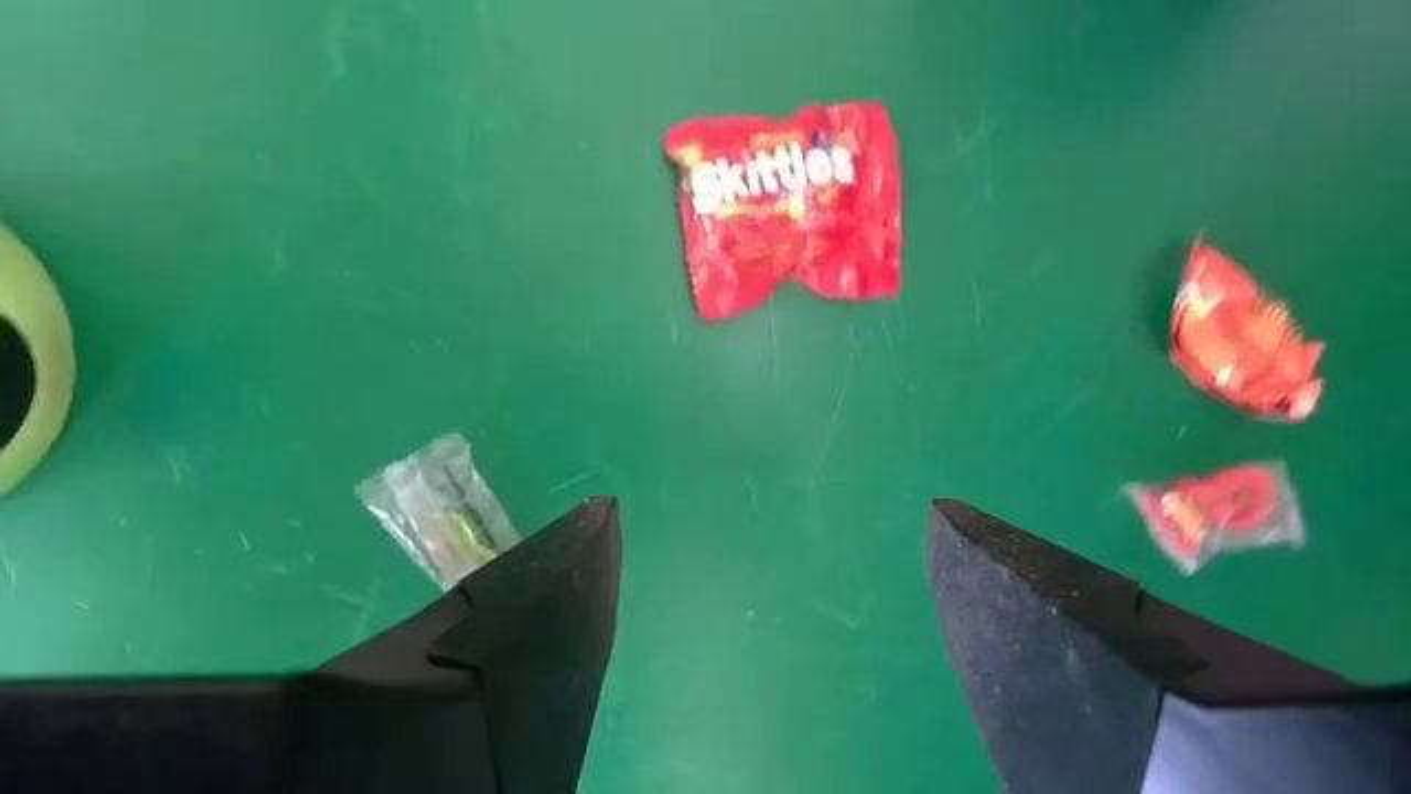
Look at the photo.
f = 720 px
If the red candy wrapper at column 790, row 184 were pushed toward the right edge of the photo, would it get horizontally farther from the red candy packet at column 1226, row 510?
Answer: no
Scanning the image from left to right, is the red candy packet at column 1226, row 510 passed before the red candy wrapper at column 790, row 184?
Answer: no
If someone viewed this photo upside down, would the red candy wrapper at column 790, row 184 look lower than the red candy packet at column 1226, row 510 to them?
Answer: yes
